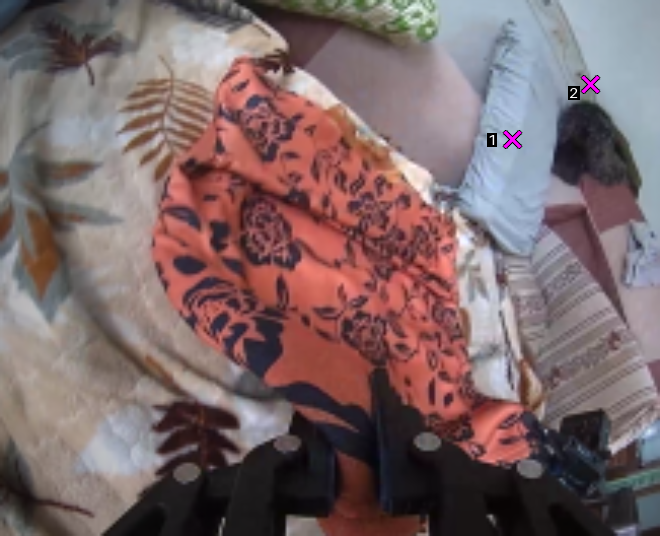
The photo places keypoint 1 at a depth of 65 centimeters.
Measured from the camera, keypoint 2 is 75 centimeters away.
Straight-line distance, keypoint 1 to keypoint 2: 59 centimeters.
